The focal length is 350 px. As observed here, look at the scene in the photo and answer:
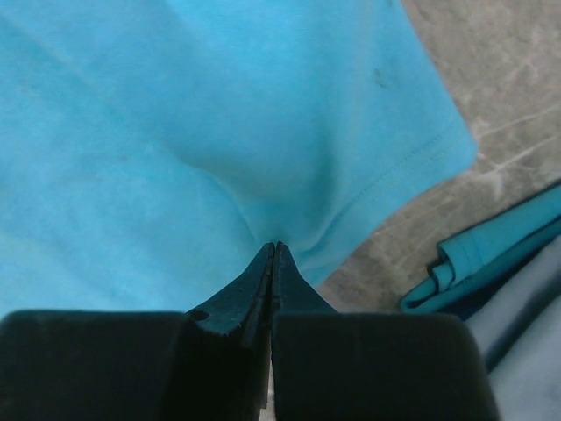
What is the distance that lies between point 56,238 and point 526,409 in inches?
8.42

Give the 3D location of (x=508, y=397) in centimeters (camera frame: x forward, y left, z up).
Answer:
(15.0, -9.7, -8.3)

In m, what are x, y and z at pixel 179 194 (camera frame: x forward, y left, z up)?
(0.139, 0.044, 0.006)

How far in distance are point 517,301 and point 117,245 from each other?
0.188 metres

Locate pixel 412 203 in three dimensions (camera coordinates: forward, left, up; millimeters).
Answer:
(178, -65, 2)

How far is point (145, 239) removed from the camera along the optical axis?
0.145m

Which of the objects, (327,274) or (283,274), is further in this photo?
(327,274)

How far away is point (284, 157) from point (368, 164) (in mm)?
39

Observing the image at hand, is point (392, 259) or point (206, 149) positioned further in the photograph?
point (392, 259)

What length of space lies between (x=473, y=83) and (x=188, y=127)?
0.409 ft

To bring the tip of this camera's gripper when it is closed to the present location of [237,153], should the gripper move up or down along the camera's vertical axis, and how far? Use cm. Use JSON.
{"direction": "up", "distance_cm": 4.0}

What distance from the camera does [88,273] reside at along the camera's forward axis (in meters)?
0.146

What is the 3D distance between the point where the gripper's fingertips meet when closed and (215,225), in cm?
2.8

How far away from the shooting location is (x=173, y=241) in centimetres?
14.9

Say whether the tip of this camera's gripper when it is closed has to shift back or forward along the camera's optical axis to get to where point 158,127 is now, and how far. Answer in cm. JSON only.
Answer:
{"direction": "back", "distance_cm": 2.6}

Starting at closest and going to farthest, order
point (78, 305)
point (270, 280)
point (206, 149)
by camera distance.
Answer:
point (270, 280)
point (206, 149)
point (78, 305)

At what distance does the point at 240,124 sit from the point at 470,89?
10.4cm

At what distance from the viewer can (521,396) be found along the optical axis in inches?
5.98

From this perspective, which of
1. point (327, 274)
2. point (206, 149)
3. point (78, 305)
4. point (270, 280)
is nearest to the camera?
point (270, 280)

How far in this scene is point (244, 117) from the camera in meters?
0.129

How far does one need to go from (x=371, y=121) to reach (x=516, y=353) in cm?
12.4

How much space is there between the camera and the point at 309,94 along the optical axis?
0.426ft

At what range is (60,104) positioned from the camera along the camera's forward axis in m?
0.113

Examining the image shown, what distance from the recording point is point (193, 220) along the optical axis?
5.77 inches

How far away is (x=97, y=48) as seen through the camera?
0.352ft

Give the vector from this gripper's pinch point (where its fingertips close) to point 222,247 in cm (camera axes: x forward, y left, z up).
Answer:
(0.8, 2.4, 0.1)

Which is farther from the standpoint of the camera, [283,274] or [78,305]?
[78,305]
